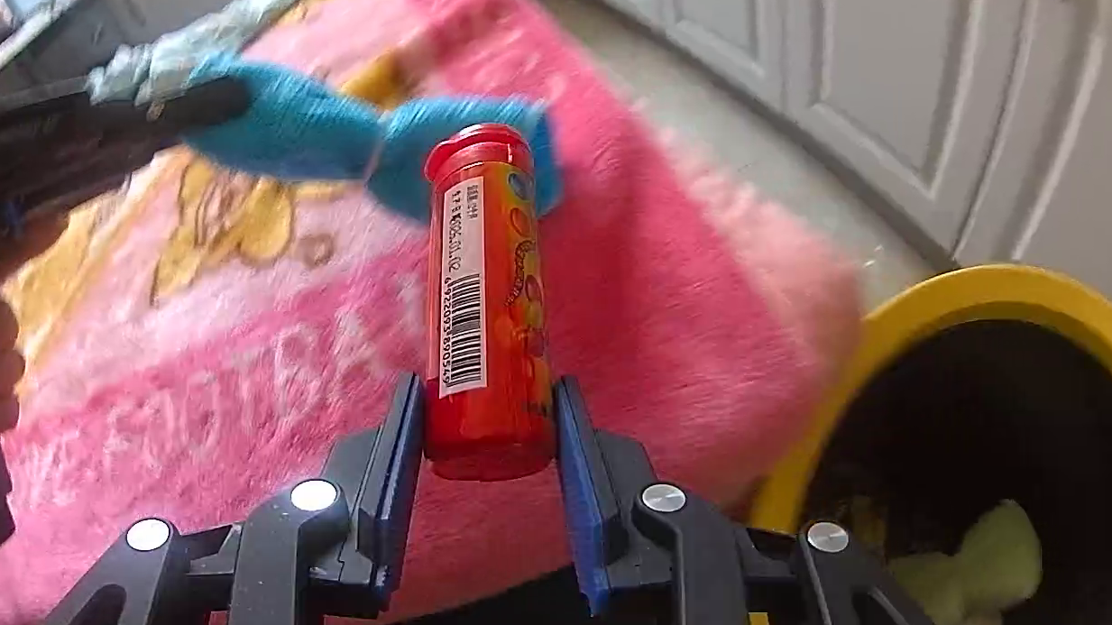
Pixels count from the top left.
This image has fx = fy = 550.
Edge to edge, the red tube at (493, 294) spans 1.0 inches.
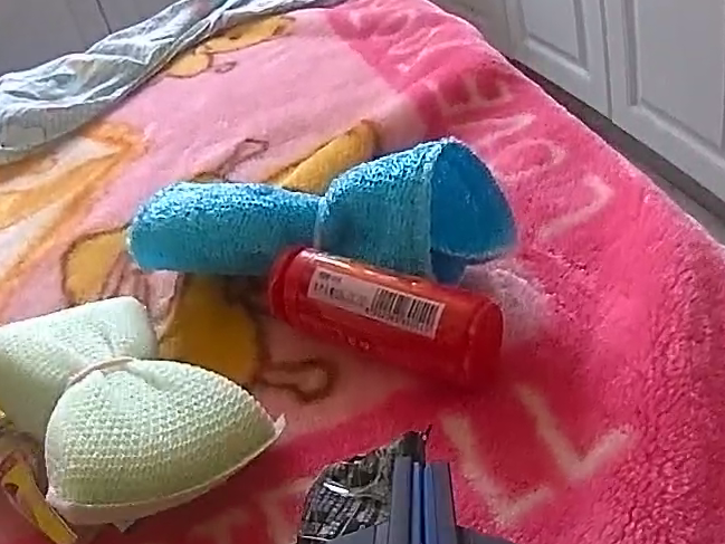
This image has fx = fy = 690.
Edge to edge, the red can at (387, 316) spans 1.2 inches.
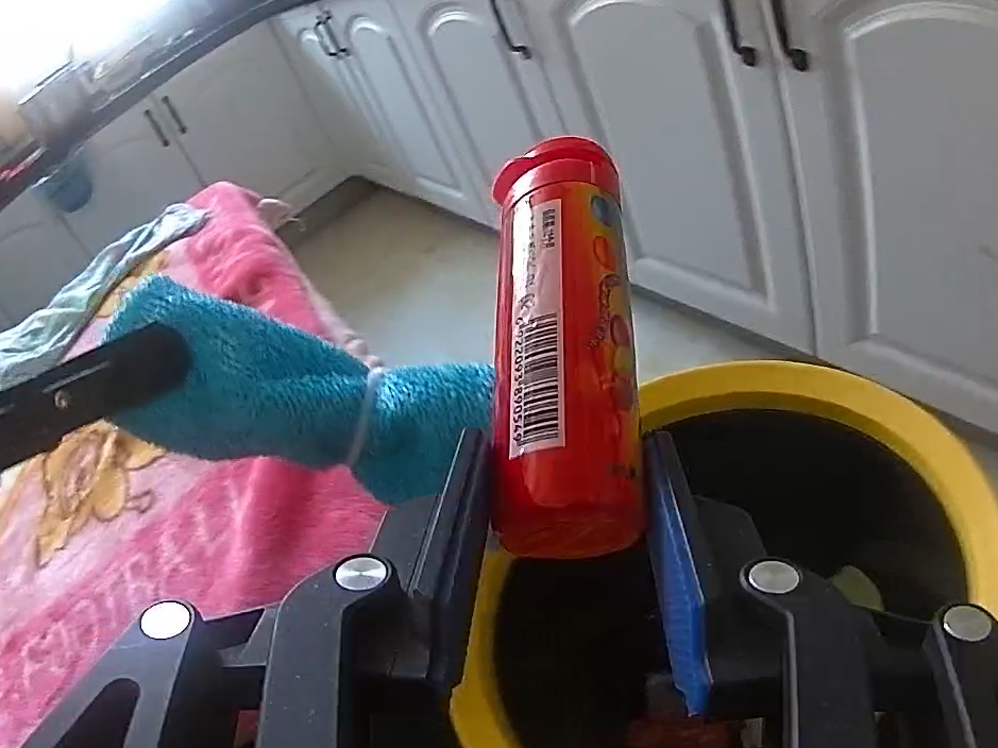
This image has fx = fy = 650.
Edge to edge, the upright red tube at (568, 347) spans 1.1 inches.
